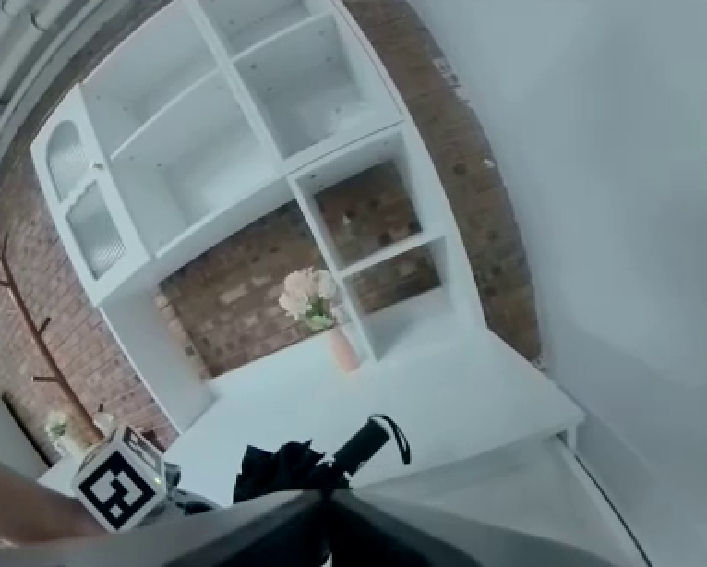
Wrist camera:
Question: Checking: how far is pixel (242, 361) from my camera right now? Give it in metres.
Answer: Measured from the camera, pixel (242, 361) is 1.012 metres away.

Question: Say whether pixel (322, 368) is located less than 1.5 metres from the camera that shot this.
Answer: Yes

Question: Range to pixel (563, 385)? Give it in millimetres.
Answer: From the lens, pixel (563, 385) is about 850 millimetres away.

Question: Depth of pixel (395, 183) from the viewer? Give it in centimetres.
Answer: The camera is separated from pixel (395, 183) by 90.2 centimetres.

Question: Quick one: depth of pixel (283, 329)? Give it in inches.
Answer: The z-distance from the camera to pixel (283, 329) is 39.0 inches.

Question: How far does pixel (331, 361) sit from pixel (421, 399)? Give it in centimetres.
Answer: The 3D distance between pixel (421, 399) and pixel (331, 361) comes to 40.9 centimetres.

